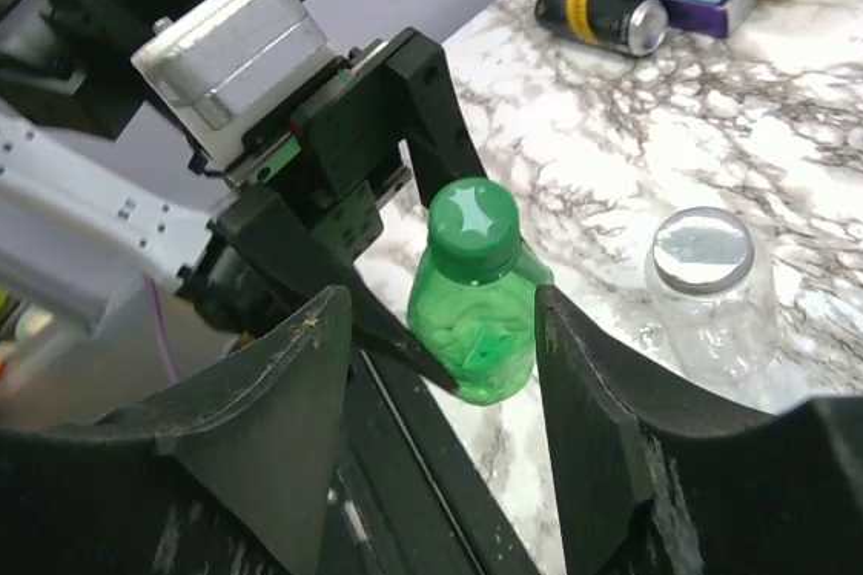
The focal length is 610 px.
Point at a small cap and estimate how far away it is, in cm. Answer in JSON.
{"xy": [702, 246], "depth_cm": 33.6}
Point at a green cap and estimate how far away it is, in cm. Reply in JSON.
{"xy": [473, 220], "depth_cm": 19.0}
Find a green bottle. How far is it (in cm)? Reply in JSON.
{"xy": [470, 305], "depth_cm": 21.4}
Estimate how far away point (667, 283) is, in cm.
34.3
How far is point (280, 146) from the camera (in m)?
0.215
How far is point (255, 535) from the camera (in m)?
0.083
